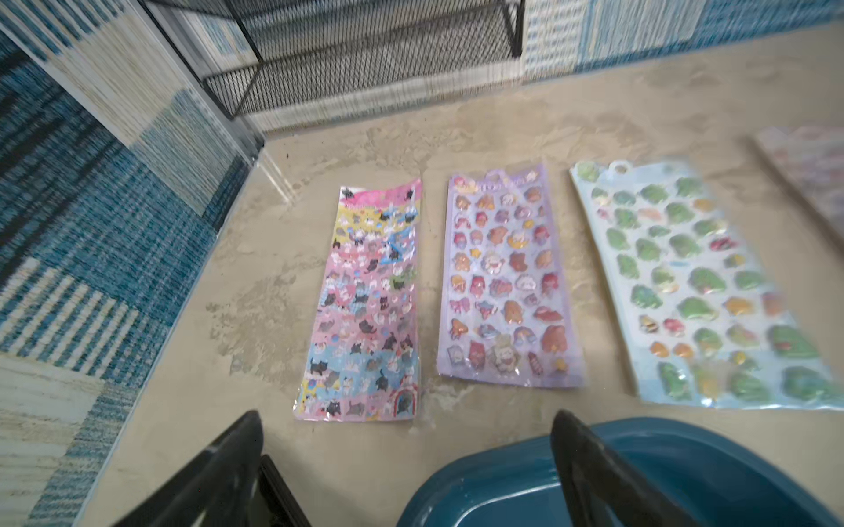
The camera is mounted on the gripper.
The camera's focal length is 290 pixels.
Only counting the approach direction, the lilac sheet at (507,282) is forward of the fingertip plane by 14.2 cm.
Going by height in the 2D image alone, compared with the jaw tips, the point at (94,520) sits lower.
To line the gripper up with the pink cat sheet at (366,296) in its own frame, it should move 3.7 cm to the left and 5.9 cm down.
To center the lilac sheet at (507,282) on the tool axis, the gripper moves 8.0 cm to the right and 3.8 cm down.
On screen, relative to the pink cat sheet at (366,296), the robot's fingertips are lower.
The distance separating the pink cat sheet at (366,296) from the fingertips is 17.0 cm.
